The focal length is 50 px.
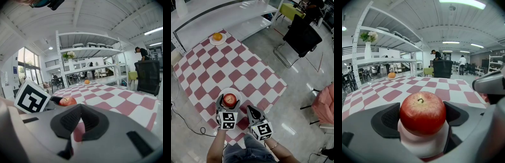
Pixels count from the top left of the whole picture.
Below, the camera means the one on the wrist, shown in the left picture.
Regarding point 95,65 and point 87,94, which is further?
point 95,65

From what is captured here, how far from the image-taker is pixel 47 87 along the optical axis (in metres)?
4.448

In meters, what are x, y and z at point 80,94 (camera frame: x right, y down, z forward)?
(-0.012, 0.108, 0.396)

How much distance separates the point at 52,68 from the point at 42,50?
237.4cm

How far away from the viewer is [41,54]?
14.333ft

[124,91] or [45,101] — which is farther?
[124,91]

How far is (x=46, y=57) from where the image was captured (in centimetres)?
497.2

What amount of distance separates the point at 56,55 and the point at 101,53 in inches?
234.81

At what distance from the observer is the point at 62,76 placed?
0.819 meters

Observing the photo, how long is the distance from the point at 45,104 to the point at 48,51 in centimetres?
681.2

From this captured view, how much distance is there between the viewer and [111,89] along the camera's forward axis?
1.108ft

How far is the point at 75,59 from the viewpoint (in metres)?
1.374

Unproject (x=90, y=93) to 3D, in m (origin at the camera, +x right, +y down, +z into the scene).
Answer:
(0.070, 0.095, 0.361)

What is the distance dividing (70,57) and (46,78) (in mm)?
5795

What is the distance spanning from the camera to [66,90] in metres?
0.594

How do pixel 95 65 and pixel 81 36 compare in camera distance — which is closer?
pixel 81 36

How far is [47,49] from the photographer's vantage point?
4.195 metres

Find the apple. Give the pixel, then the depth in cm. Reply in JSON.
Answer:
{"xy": [67, 101], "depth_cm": 16.9}
